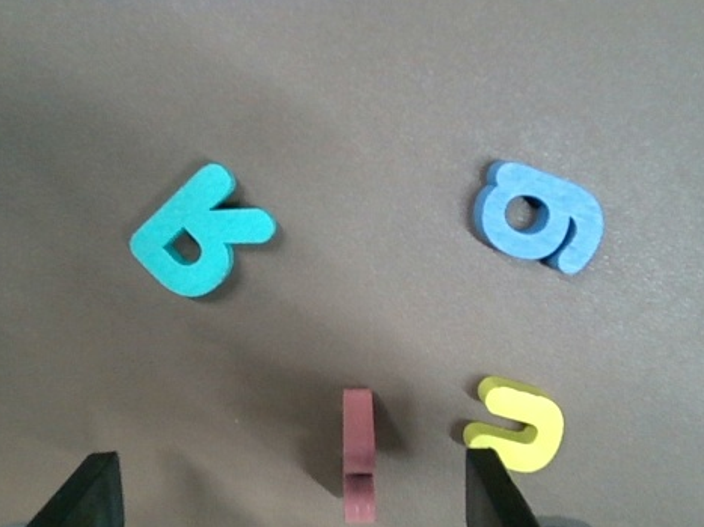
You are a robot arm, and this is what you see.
- Give me the direct distance from the red letter near (361, 455) to point (134, 17). A rough figure will do.
- Around 13 centimeters.
- Give me the direct distance from point (260, 419) to point (234, 94). A rough figure will do.
- Around 9 centimeters.
- Give me the direct distance from point (517, 130) to point (14, 14). A rough figure will do.
- Around 14 centimeters.
